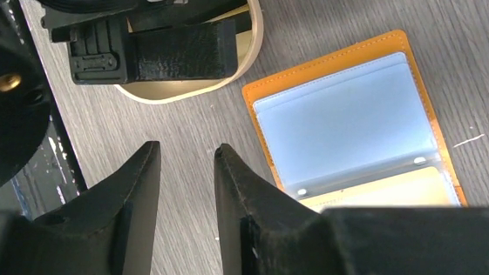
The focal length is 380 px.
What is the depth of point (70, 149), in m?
0.311
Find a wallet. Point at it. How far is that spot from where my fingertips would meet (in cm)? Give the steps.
Where the fingertips would meet: pixel (184, 151), depth: about 14.9 cm
Wallet: pixel (342, 110), depth: about 23.1 cm
Ahead = object depth - fingertip depth = 23.1 - 14.9 = 8.2 cm
Right of the fingertips: about 9.5 cm
Down from the fingertips: about -1.5 cm
Straight-line distance = sqrt(ahead^2 + right^2 + down^2) = sqrt(8.2^2 + 9.5^2 + (-1.5)^2) = 12.6 cm
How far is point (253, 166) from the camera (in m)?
0.263
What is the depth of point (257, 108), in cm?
24.7
